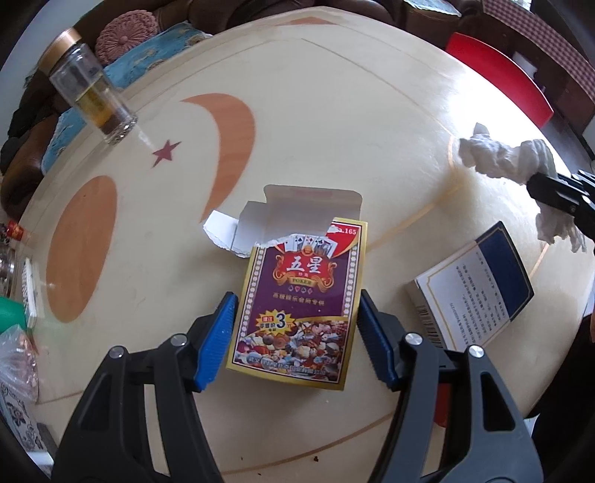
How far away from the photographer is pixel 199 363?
0.218 feet

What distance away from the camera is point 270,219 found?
0.131 metres

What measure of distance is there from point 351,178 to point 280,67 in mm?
194

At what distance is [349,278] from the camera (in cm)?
10.9

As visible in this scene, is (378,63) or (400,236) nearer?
(400,236)

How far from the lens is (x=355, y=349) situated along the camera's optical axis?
11.9 centimetres

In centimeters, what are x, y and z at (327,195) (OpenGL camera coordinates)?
(1.7, 2.5, -12.9)

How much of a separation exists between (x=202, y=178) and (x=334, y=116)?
5.00 inches

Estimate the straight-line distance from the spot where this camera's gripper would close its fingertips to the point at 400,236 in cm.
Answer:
7.7

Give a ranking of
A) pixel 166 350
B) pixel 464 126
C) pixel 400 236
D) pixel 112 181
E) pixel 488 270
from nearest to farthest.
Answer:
pixel 166 350 < pixel 488 270 < pixel 400 236 < pixel 464 126 < pixel 112 181

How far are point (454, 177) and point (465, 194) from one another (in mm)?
16

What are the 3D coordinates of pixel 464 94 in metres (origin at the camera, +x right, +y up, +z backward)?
(0.209, 0.181, -0.184)

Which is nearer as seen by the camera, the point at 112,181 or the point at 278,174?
the point at 278,174

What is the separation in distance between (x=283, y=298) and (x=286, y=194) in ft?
0.203

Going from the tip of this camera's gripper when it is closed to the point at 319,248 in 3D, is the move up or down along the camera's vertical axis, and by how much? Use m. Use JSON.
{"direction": "up", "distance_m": 0.030}

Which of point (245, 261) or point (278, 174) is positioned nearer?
point (245, 261)

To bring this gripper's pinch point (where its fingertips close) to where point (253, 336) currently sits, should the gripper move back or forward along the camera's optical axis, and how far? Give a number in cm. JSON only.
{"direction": "back", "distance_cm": 2.8}

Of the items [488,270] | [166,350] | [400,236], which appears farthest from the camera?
[400,236]

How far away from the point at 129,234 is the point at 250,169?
5.03 inches

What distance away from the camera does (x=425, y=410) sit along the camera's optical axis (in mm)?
41

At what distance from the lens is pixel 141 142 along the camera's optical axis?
217 millimetres

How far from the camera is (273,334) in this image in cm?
10.2

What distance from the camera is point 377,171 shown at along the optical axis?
0.157m

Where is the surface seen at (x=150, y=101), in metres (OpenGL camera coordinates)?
(-0.236, 0.221, -0.259)

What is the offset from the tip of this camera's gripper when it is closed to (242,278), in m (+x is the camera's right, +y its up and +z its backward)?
(-0.035, 0.009, -0.012)

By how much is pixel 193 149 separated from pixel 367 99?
175mm

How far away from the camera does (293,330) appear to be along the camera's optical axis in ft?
0.335
